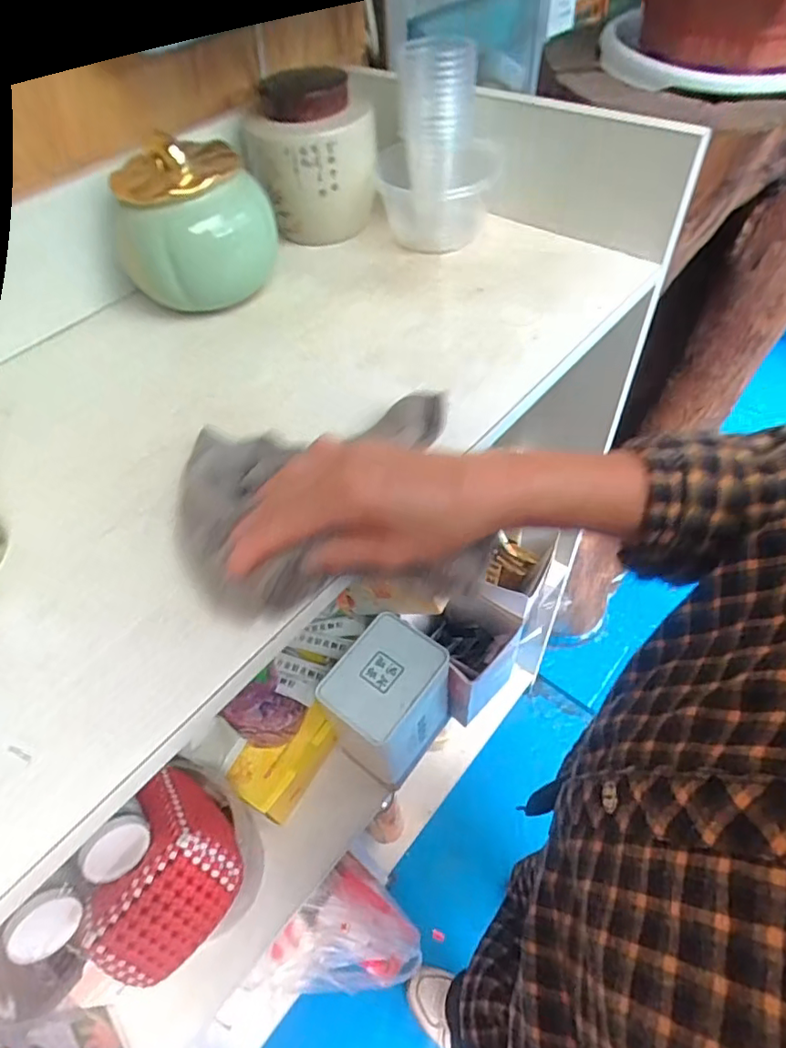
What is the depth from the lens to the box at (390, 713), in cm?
67.2
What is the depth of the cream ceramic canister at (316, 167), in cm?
53.5
